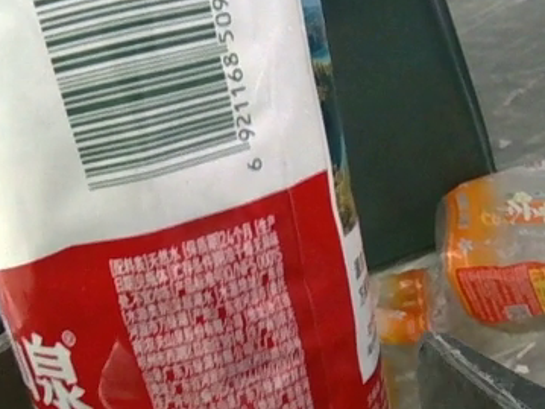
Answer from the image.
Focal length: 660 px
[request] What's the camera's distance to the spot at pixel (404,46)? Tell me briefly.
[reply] 17.4 inches from the camera.
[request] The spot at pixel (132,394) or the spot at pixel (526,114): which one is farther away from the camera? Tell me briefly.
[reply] Farther: the spot at pixel (526,114)
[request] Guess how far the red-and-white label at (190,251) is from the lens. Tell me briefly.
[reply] Its depth is about 3.7 inches.
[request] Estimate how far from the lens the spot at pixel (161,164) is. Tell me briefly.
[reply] Close to 3.6 inches.
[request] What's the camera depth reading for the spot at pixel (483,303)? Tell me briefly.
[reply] 17.0 inches or so.
